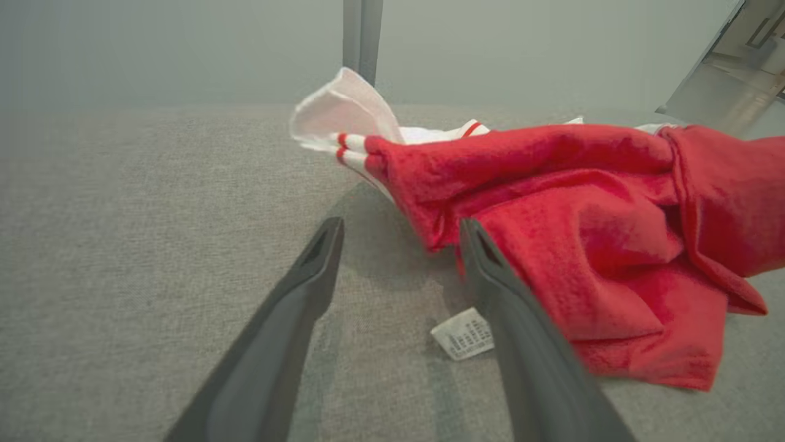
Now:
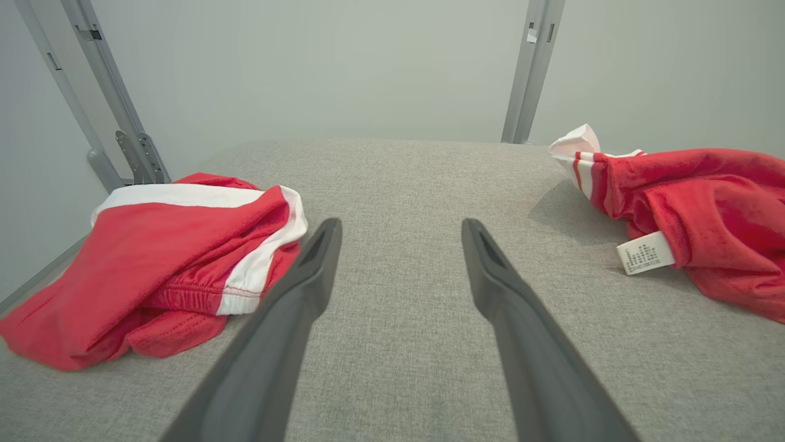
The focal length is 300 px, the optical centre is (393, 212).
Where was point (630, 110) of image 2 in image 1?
[473, 55]
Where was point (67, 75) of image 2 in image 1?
out of view
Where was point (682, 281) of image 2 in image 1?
hidden
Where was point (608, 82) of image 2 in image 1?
[450, 22]
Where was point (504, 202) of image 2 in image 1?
[272, 230]
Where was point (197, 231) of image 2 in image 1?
out of view
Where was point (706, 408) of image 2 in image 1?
out of view
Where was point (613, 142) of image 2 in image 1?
[459, 91]
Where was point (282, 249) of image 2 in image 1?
out of view
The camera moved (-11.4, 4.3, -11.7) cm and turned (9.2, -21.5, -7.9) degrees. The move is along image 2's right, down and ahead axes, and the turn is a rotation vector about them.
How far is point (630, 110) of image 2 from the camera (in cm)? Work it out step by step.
Match in image 1: (473, 55)
Lens distortion: small
Corrected for the turn = (473, 55) rotated by (-9.2, 21.5, 7.9) degrees = (625, 109)
Parallax in x = 625 − 630 = -5 px, too small to triangulate
Depth ≈ 68.5 cm
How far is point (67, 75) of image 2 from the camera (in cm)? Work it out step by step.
Match in image 1: out of view, so can't triangulate
Depth ≈ 66.7 cm
